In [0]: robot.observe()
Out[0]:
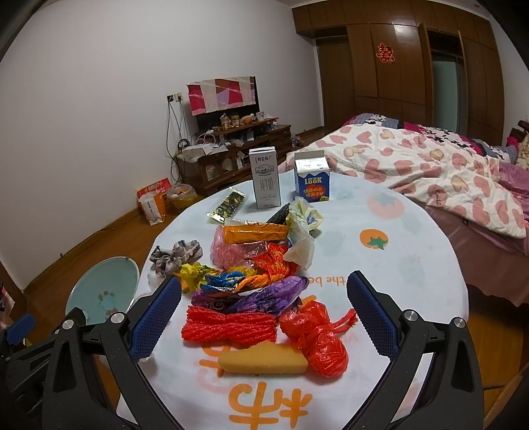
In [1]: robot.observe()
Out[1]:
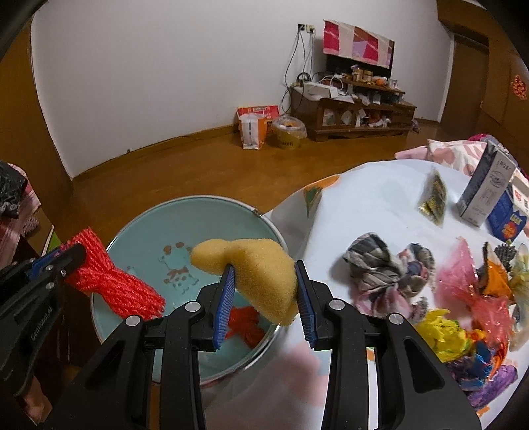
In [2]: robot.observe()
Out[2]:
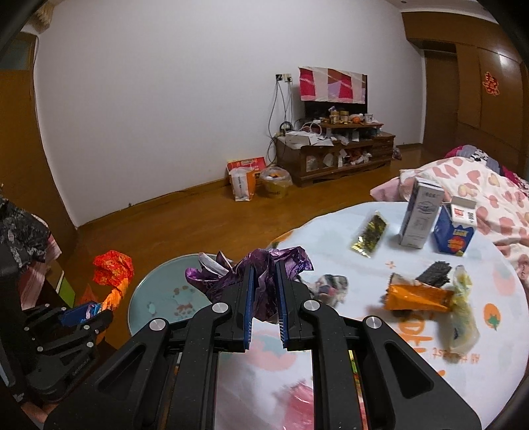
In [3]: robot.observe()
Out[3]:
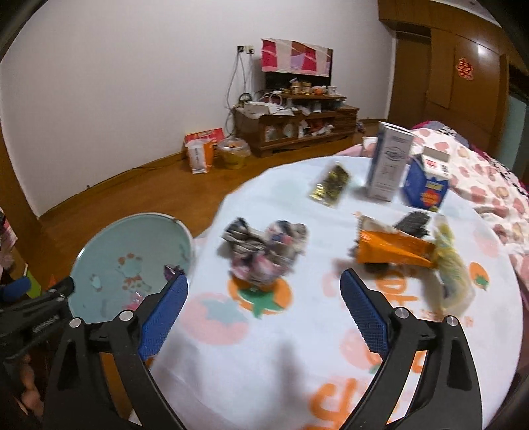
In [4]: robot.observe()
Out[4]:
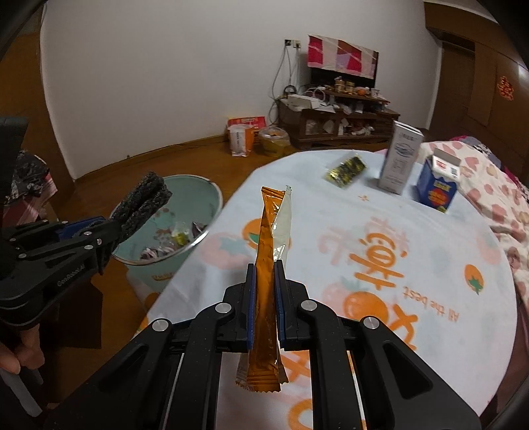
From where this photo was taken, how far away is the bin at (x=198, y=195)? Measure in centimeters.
40.7cm

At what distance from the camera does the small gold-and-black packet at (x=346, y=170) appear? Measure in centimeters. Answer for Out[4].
35.1cm

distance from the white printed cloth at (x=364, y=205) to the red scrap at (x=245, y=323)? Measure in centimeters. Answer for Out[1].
26.1cm

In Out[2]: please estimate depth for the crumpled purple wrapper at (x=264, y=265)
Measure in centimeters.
11.7cm

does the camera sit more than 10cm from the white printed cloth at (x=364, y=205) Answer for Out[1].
yep

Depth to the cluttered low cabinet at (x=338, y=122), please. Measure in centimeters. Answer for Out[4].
176.5cm

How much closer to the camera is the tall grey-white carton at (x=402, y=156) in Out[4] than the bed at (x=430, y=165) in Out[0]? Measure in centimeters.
38.3cm

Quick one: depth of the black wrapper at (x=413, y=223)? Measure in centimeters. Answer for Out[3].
21.9cm

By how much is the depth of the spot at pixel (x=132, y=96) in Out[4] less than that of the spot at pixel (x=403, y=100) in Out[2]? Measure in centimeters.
100.2cm

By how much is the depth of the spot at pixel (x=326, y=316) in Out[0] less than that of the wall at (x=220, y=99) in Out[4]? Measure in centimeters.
152.4cm

